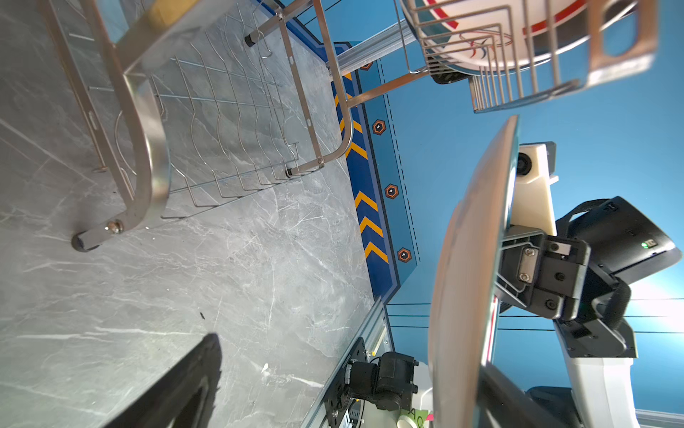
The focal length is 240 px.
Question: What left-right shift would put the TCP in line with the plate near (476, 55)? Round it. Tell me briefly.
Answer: The off-center distance of the plate near (476, 55) from the gripper centerline is 5 inches right.

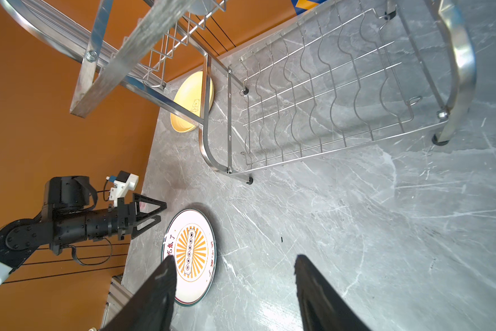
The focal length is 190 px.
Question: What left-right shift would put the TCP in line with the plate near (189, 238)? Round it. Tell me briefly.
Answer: The off-center distance of the plate near (189, 238) from the gripper centerline is 5 inches left.

